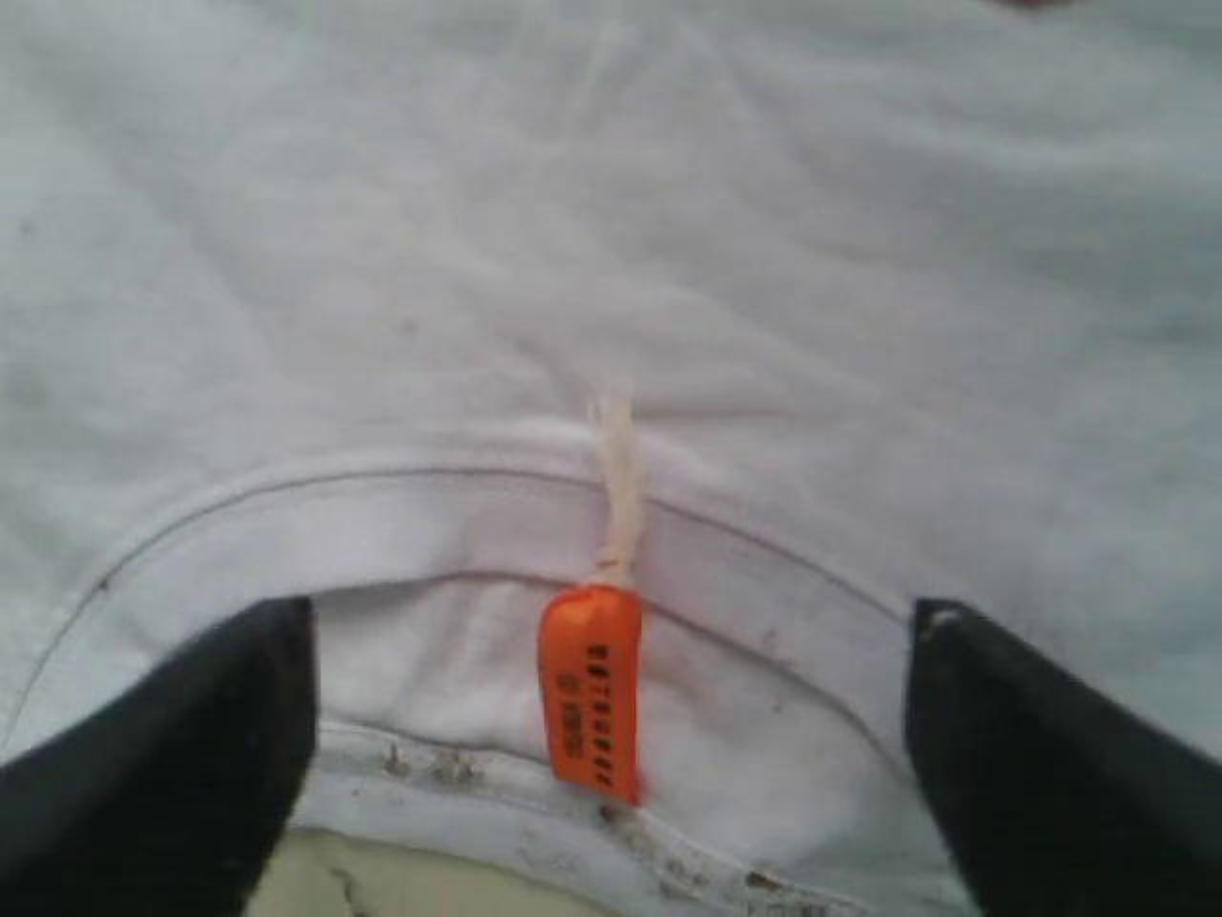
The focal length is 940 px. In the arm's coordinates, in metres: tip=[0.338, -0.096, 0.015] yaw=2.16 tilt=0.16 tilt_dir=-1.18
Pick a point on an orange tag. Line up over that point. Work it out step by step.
Orange tag: at (589, 694)
Spot straight below the gripper: (626, 642)
Gap right in the image ≈ -0.005 m
Gap up in the image ≈ -0.010 m
Image right, in the arm's axes = (cos(yaw), sin(yaw)) = (cos(2.16), sin(2.16)) = (-0.556, 0.831)
Image up, in the arm's axes = (-sin(yaw), cos(yaw)) = (-0.831, -0.556)
Move = gap right · image right + gap up · image up = -0.005 · (-0.556, 0.831) + (-0.010) · (-0.831, -0.556) = (0.011, 0.001) m
Target = tip + move = (0.338, -0.096) + (0.011, 0.001) = (0.349, -0.095) m
Distance to move = √(0.011² + 0.001²) = 0.011 m
Already lined up (within 0.02 m)? 0.011 < 0.02, so yes
